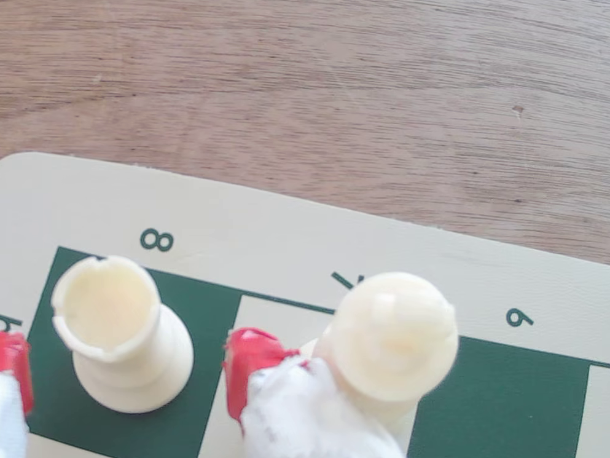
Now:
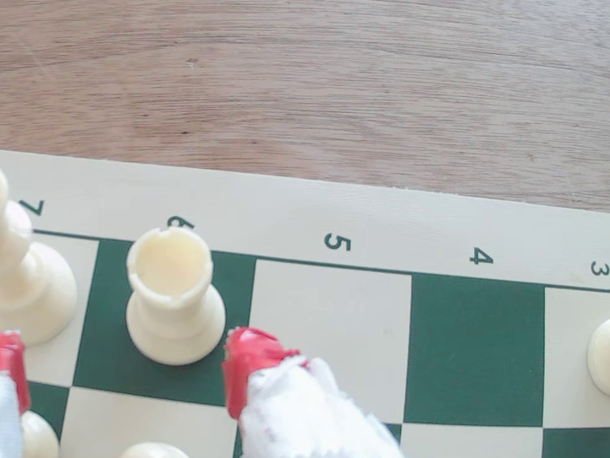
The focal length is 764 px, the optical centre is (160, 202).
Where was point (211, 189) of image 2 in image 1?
[549, 276]
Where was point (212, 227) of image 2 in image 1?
[550, 324]
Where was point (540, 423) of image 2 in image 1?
out of view
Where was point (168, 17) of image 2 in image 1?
[486, 48]
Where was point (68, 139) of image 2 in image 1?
[388, 194]
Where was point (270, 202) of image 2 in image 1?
[604, 297]
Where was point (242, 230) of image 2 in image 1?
[576, 330]
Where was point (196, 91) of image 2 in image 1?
[527, 150]
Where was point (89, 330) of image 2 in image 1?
[418, 447]
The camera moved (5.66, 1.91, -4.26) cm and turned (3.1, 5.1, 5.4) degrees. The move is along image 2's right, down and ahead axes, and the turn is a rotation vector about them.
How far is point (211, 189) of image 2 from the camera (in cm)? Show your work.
In image 1: (549, 276)
Lens distortion: too large to triangulate
Estimated depth ≈ 18.5 cm
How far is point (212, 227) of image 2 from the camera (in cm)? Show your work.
In image 1: (550, 324)
Lens distortion: too large to triangulate
Estimated depth ≈ 18.0 cm
